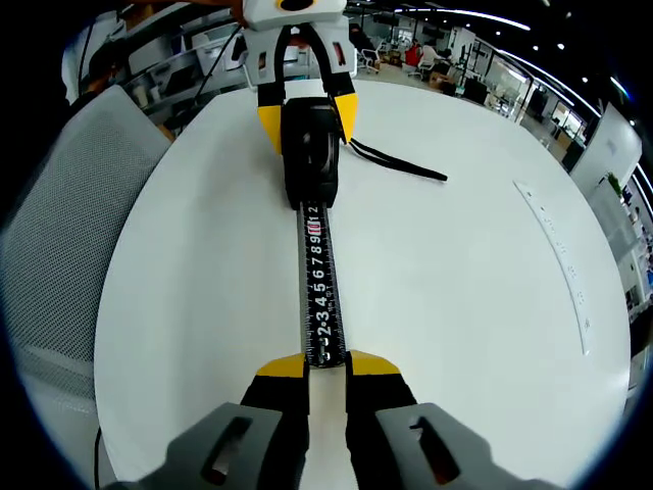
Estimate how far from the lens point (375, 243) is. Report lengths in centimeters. 17.2 centimeters.
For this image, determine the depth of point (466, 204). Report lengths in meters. 0.203 meters.
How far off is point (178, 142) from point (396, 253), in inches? 15.3 inches.
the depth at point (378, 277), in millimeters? 156 millimeters.
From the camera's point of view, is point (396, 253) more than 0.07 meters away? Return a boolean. True
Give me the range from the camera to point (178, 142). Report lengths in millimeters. 273 millimeters.
